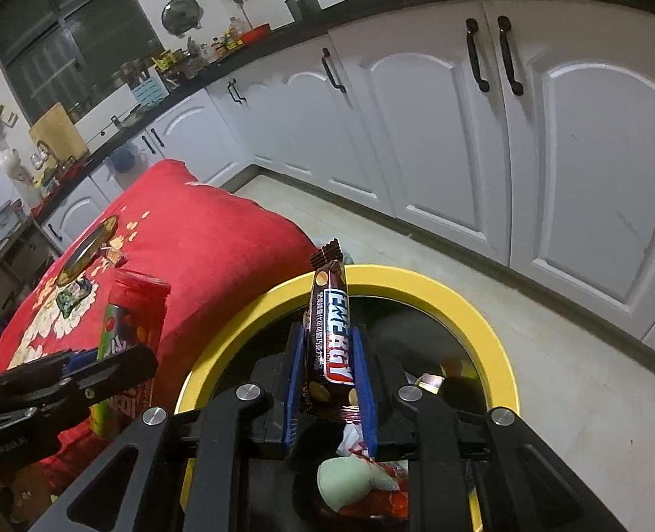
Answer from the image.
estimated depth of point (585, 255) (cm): 42.7
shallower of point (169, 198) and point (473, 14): point (473, 14)
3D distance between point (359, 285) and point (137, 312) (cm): 17.8
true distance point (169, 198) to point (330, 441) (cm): 43.7
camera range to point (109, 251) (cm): 38.1
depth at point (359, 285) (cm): 26.2
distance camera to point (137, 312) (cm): 13.4
